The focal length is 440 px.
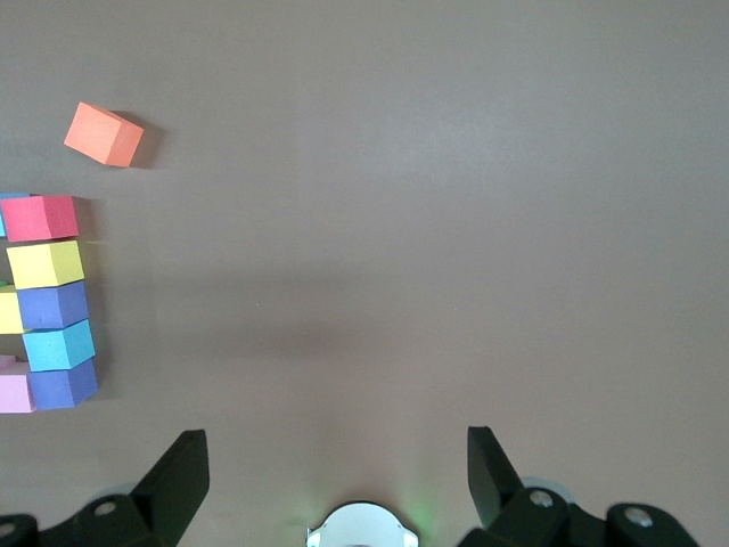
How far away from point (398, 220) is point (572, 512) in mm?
573

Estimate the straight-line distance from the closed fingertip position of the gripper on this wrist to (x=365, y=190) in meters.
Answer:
0.523

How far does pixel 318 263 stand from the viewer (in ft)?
2.211

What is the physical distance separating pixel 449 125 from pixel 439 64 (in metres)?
0.085

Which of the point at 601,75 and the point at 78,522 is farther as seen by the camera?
the point at 601,75

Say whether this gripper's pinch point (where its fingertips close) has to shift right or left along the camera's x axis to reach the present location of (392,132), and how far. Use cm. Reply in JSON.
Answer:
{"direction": "right", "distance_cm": 4.7}

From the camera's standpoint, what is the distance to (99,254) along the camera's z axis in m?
0.679

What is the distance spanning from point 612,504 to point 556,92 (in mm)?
670

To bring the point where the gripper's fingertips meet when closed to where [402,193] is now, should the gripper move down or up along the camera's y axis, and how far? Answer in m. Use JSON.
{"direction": "up", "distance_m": 0.181}

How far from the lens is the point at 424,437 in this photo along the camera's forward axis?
0.722 m

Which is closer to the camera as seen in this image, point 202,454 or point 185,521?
point 185,521

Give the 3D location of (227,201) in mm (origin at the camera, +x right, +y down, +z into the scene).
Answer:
(-210, -111, 660)

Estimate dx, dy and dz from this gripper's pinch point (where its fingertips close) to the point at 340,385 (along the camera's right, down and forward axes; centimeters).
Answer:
(-3.3, 11.8, 54.6)

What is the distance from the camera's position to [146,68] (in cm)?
62.9

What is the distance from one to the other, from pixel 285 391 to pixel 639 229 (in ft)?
1.968

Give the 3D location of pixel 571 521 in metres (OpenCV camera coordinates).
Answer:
(0.046, 0.056, 0.099)

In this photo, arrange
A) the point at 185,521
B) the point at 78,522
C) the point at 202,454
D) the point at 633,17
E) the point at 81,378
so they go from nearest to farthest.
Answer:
the point at 78,522
the point at 185,521
the point at 202,454
the point at 633,17
the point at 81,378

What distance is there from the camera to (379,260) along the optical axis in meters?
0.671

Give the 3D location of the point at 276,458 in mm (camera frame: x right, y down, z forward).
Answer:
(-153, 308, 737)

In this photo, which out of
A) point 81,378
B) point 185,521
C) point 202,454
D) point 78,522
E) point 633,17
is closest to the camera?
point 78,522

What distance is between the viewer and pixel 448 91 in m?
0.625

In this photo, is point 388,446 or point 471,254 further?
point 388,446

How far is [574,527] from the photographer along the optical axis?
100 millimetres

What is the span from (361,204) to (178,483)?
55.8 centimetres

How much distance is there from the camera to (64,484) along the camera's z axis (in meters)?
0.757

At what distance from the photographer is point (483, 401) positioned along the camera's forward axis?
70.8cm

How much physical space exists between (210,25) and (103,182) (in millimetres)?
280
